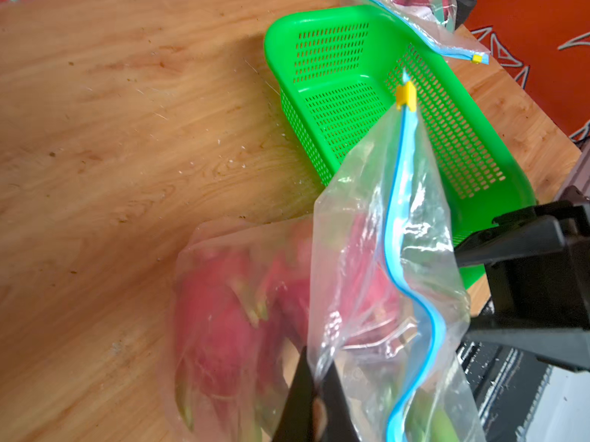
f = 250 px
For point <494, 259> versus point <488, 389>, the deeper object is point <488, 389>.
Point <339, 49> lies at roughly 16 inches from the camera.
Point <312, 31> appears at a camera distance of 14 inches.
The camera's distance to point <399, 41> comes out to 16 inches.
The distance from the camera to point <561, 421> is 13 inches.
Seen from the camera, point <99, 12> lies at a depth of 15 inches.
The actual distance between point <561, 421> and point <494, 259> is close to 15 inches.
